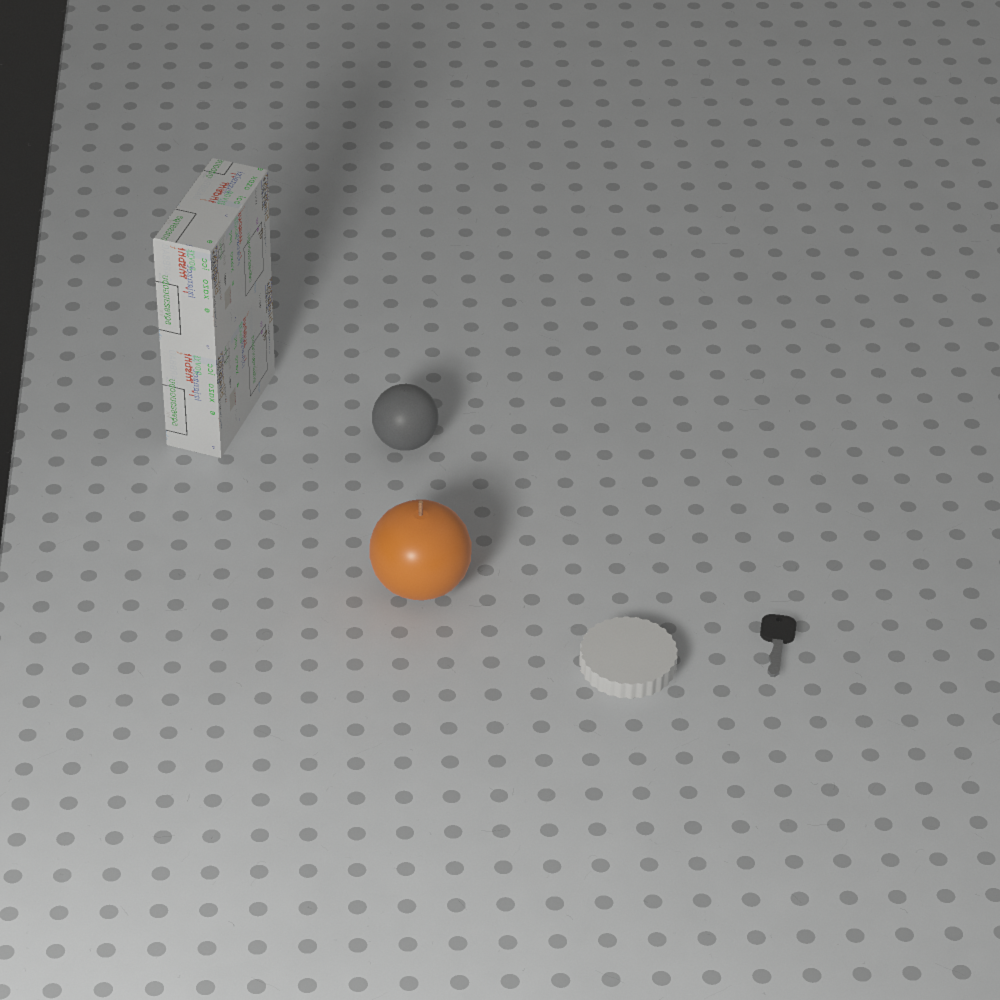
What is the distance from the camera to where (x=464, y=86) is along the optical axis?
7.318ft

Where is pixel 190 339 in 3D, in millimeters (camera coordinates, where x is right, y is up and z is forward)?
(-192, 100, 1844)

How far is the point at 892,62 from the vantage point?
89.30 inches

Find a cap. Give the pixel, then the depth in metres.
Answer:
[628,657], 1.756 metres

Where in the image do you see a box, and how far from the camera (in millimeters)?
[215,306], 1825 millimeters

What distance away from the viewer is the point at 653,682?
5.719 feet

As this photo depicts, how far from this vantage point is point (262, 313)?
6.280 feet

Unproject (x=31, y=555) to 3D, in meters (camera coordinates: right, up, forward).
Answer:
(-0.288, -0.034, 1.829)

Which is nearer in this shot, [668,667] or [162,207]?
[668,667]

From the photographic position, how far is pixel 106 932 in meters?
1.605

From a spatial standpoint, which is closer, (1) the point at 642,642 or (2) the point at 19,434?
(1) the point at 642,642

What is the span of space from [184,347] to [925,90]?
2.236 feet

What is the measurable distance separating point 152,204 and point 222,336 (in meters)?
0.290

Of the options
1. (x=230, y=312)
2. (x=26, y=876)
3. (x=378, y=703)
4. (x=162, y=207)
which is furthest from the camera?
(x=162, y=207)

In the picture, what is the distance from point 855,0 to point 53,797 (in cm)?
101.3

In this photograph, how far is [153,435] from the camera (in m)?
1.918

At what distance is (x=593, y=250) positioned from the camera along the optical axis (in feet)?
6.820

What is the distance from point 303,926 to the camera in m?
1.611

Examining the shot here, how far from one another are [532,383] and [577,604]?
0.214 metres
